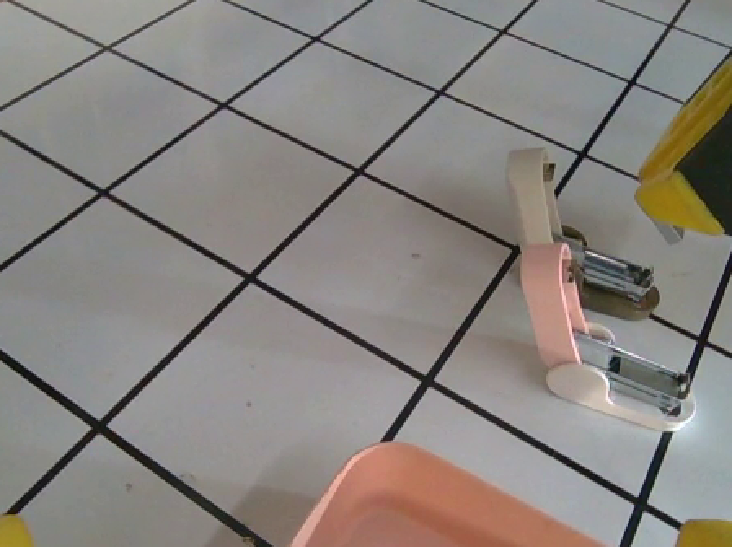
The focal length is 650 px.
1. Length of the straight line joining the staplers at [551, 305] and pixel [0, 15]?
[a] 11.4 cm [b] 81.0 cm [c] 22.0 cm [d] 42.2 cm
[d] 42.2 cm
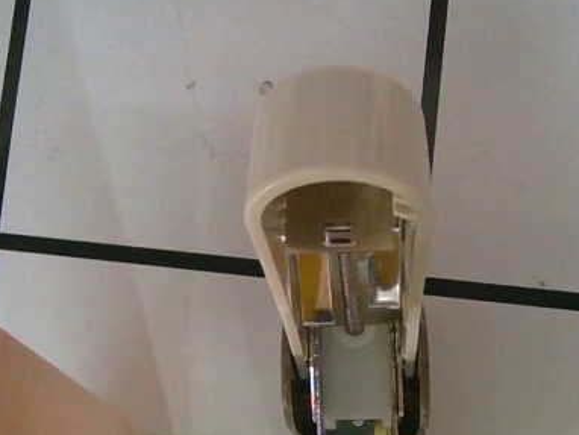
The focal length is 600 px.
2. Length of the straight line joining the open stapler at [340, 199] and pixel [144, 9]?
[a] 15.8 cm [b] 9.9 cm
[b] 9.9 cm
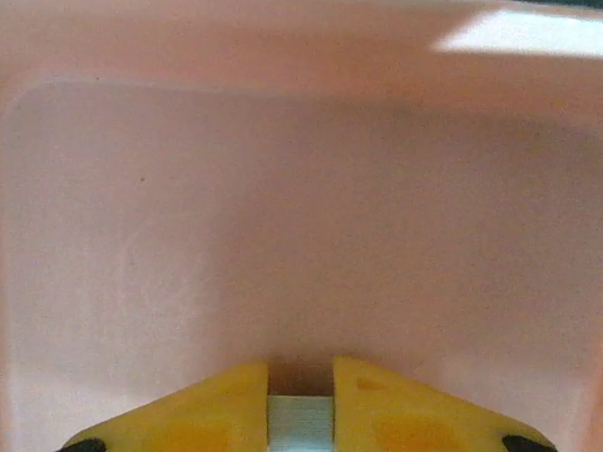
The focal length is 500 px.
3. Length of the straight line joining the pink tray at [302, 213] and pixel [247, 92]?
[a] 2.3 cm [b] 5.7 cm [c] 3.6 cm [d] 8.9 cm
[a] 2.3 cm
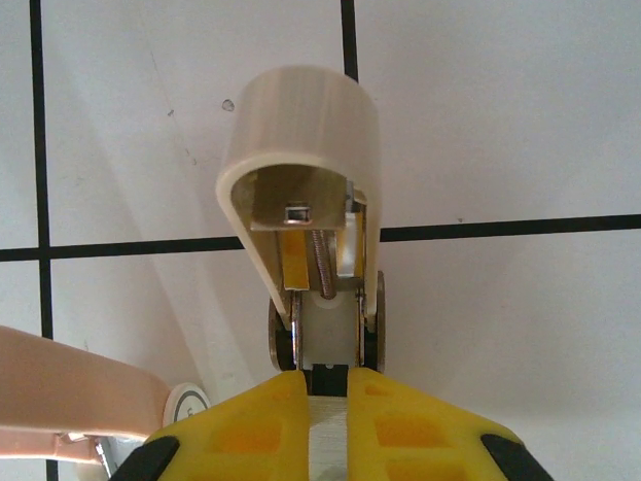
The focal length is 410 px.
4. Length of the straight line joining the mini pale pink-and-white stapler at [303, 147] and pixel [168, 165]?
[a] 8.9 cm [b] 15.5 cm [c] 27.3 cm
[a] 8.9 cm
